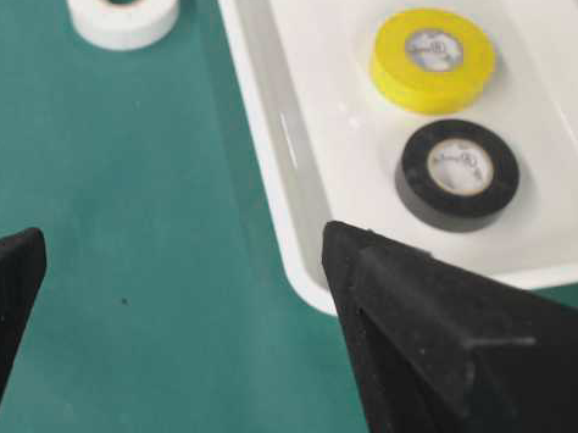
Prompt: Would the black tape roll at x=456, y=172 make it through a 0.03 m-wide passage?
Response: nope

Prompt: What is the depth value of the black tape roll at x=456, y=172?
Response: 45.5 cm

